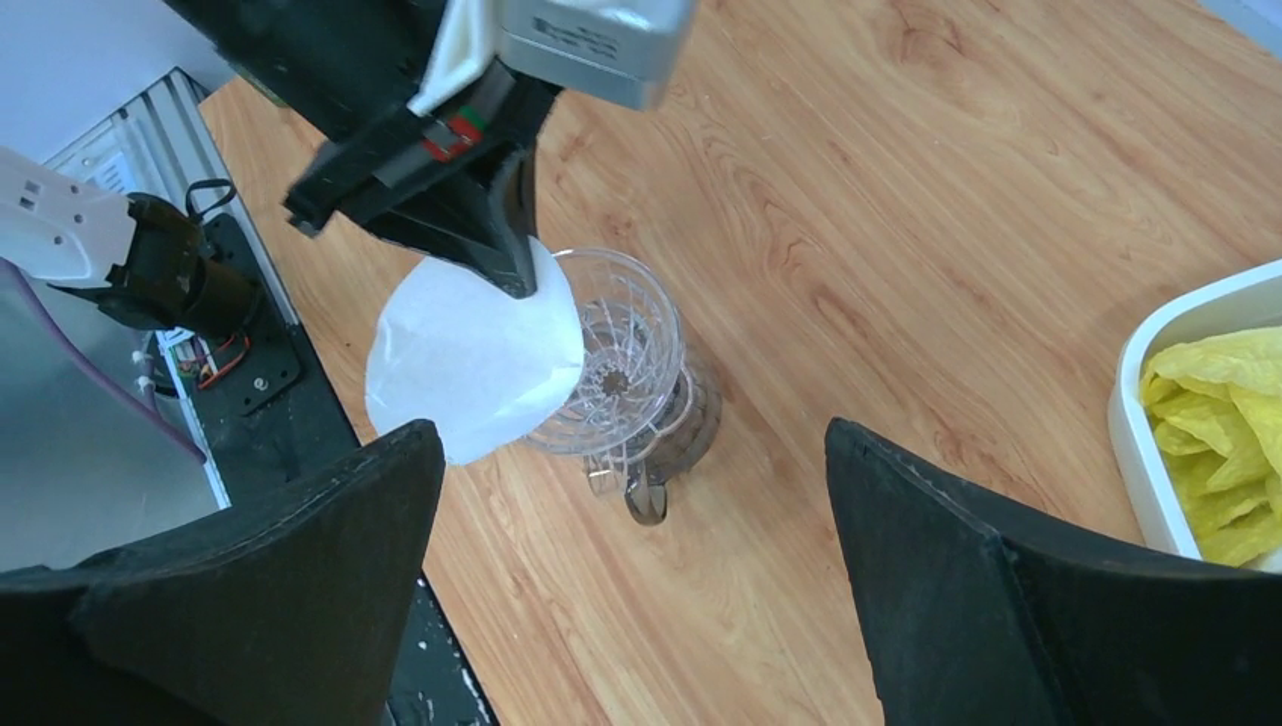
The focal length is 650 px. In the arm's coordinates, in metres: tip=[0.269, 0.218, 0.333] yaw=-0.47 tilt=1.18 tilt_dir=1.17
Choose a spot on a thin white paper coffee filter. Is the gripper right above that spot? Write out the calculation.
Thin white paper coffee filter: at (473, 369)
Going straight down, the gripper lands at: (715, 517)
Gap right in the image ≈ -0.084 m
Gap up in the image ≈ 0.050 m
Image right, in the arm's axes = (cos(yaw), sin(yaw)) = (cos(-0.47), sin(-0.47)) = (0.892, -0.453)
Image up, in the arm's axes = (-sin(yaw), cos(yaw)) = (0.453, 0.892)
Move = gap right * image right + gap up * image up = -0.084 * (0.892, -0.453) + 0.050 * (0.453, 0.892) = (-0.052, 0.083) m
New position = tip + move = (0.269, 0.218) + (-0.052, 0.083) = (0.217, 0.301) m
Distance to move = sqrt((-0.052)^2 + 0.083^2) = 0.098 m
Lined up (within 0.02 m)? 0.098 >= 0.02, so no
